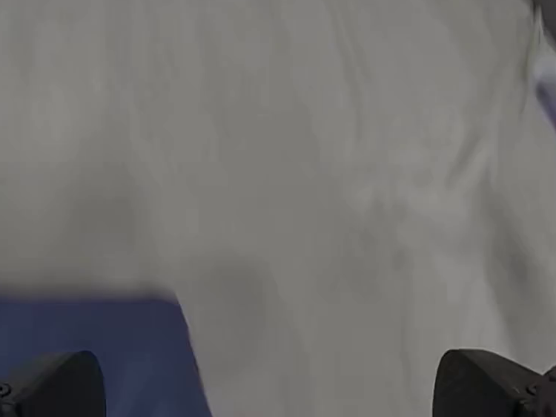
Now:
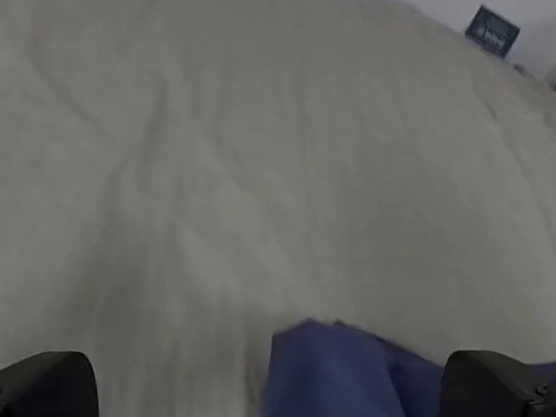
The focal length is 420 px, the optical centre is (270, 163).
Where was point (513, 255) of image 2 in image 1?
[250, 114]
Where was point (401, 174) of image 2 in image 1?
[68, 34]
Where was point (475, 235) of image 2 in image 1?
[176, 95]
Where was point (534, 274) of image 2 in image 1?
[290, 138]
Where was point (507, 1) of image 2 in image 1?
out of view
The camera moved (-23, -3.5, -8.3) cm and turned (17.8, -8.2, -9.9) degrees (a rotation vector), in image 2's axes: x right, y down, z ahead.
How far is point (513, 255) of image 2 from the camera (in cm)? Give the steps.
Same point in image 1: (250, 114)
Lens distortion: too large to triangulate
Depth ≈ 39.3 cm
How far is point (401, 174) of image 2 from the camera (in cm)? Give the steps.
Same point in image 1: (68, 34)
Lens distortion: too large to triangulate
Depth ≈ 40.8 cm
